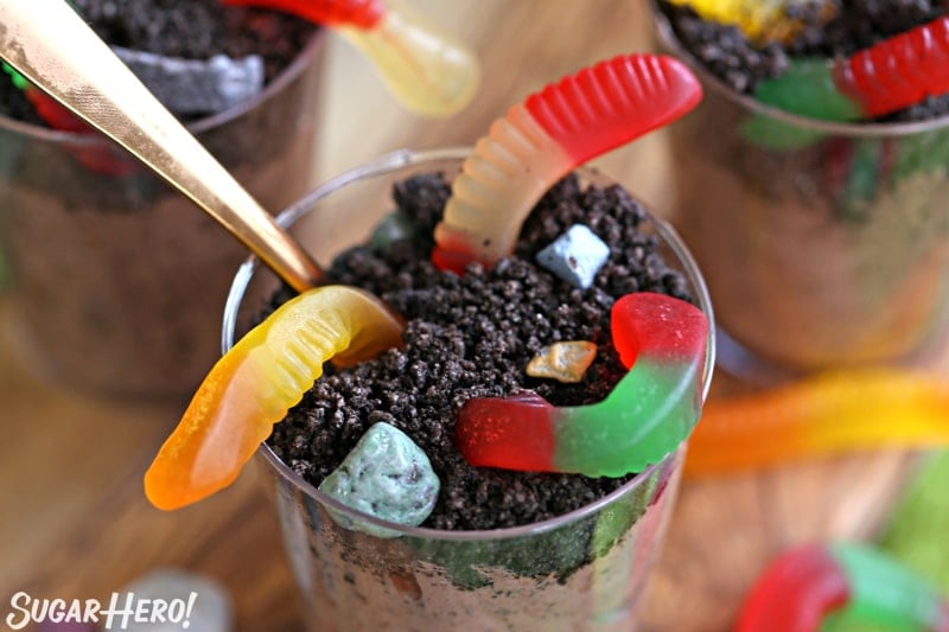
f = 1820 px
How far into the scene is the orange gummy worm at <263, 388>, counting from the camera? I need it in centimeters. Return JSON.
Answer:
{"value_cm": 24.1}
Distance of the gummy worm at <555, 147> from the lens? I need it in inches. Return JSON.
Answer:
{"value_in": 10.5}
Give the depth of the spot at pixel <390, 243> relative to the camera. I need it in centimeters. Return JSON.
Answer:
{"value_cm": 28.4}
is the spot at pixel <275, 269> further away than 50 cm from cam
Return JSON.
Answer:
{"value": false}
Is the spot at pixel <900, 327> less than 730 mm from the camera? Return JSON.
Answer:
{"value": true}
